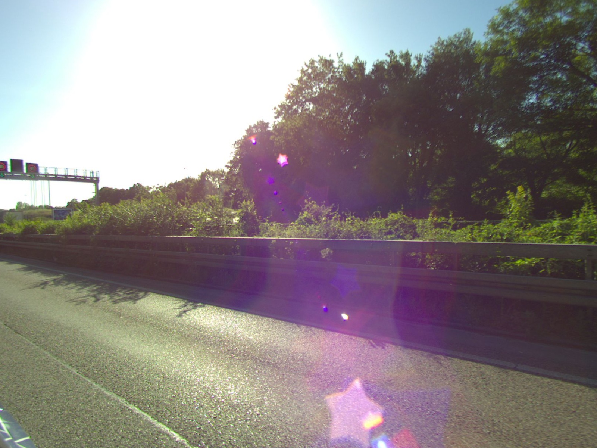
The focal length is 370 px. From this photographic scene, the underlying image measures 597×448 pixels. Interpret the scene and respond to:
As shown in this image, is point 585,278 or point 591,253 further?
point 585,278

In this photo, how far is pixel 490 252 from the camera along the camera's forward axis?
5.40 m

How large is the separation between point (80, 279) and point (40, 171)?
1934 inches

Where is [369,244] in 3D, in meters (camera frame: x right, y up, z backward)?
(1.25, -0.35, -6.60)

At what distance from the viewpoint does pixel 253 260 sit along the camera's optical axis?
8184mm

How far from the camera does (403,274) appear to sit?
5.98 metres

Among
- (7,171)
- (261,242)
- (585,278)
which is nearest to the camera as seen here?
(585,278)

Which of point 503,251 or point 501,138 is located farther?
point 501,138

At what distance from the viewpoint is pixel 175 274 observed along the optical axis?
10390mm

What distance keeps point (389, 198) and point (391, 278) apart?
84.0 feet

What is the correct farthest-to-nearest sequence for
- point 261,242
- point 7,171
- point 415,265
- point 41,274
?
point 7,171 → point 41,274 → point 261,242 → point 415,265

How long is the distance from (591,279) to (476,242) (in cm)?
146

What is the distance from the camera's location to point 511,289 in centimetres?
507

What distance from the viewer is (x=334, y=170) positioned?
35887mm

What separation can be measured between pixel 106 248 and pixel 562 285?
13949 millimetres

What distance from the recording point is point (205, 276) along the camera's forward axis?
31.4 feet

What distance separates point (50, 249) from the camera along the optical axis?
1699cm

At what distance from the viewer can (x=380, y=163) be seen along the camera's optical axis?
93.4 feet

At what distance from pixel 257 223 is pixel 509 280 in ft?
24.5

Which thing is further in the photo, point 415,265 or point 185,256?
point 185,256

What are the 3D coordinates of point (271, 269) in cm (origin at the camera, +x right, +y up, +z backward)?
(-57, -94, -787)

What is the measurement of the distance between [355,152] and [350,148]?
5.10 feet

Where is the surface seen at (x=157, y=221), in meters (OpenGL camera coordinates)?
(-4.78, 0.07, -12.47)
